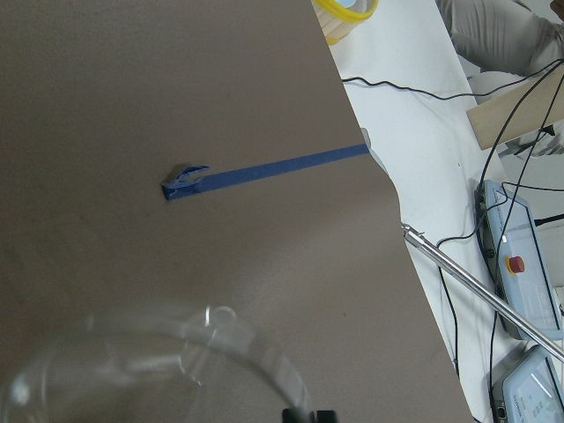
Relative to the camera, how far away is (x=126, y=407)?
193 mm

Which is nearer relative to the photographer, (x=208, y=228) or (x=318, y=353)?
(x=208, y=228)

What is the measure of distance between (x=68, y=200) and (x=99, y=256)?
1.24 inches

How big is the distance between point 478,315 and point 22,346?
665 millimetres

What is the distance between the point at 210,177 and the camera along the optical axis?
0.861 ft

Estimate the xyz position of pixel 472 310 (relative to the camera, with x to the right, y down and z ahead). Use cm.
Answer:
(30.9, 15.8, 66.2)

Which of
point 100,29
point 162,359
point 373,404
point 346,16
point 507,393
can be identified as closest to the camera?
point 162,359

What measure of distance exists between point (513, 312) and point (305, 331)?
50.7 cm

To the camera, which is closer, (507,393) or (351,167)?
(351,167)

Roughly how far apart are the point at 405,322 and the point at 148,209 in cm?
23.9

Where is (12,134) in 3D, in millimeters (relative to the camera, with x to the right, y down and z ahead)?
(-129, -38, 195)

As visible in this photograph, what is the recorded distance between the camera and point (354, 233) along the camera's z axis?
0.341 meters

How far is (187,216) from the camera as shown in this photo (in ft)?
0.800

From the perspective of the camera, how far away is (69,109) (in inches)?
8.50

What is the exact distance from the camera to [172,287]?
0.225 metres

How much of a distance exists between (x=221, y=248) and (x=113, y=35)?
14.4 centimetres

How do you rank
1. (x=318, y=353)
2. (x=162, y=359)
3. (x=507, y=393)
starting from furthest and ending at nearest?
(x=507, y=393) → (x=318, y=353) → (x=162, y=359)

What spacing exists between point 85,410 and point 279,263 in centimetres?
14.1

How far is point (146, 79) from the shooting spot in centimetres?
25.3

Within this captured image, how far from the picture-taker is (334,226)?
0.327m

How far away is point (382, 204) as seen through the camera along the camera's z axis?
377 mm

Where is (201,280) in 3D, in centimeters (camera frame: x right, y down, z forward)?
(-4.7, 3.9, 23.8)
